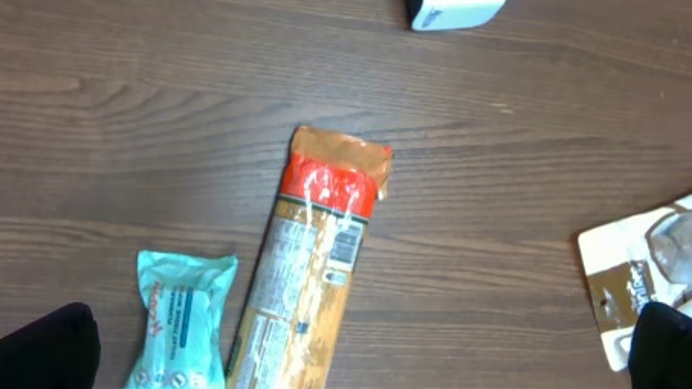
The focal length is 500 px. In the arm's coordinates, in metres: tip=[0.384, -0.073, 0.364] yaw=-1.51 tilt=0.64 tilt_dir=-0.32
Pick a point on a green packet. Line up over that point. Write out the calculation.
Green packet: at (174, 385)
Going straight down, the gripper lands at: (243, 243)
Error right in the picture ≈ -0.051 m
Error up in the picture ≈ -0.113 m
Picture right, in the arm's axes = (cos(yaw), sin(yaw)) = (cos(-1.51), sin(-1.51)) = (0.061, -0.998)
Picture up, in the arm's axes = (-sin(yaw), cos(yaw)) = (0.998, 0.061)
Move = error right × picture right + error up × picture up = -0.051 × (0.061, -0.998) + (-0.113) × (0.998, 0.061) = (-0.116, 0.044) m
Goal = tip + move = (0.384, -0.073) + (-0.116, 0.044) = (0.268, -0.029) m
Length of the move = √((-0.116)² + 0.044²) = 0.124 m
Already lined up (within 0.02 m)? 0.124 ≥ 0.02, so no
